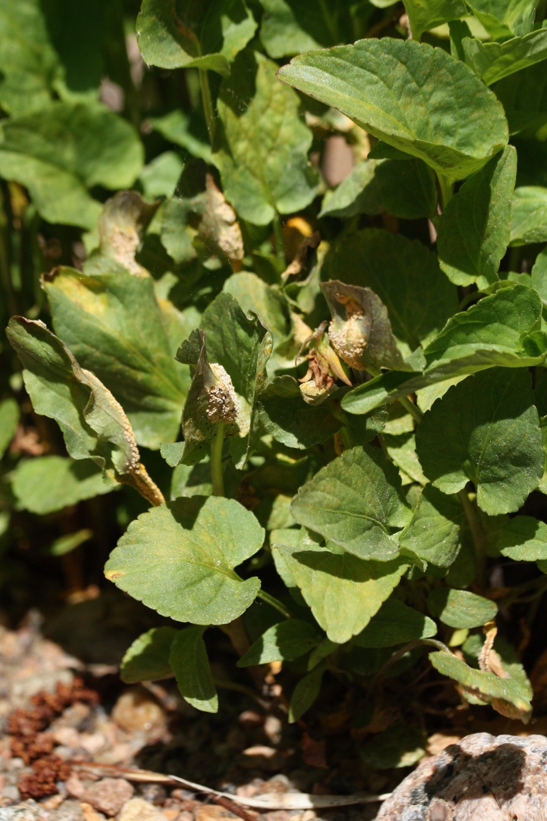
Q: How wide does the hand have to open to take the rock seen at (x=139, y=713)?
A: ~0.9 cm.
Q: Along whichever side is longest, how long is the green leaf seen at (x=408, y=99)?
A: ~3.8 cm.
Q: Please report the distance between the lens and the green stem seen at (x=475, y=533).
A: ~22.4 cm.
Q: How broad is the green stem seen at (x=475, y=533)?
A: ~0.2 cm.
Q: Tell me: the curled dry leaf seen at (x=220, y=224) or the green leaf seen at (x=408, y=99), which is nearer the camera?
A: The green leaf.
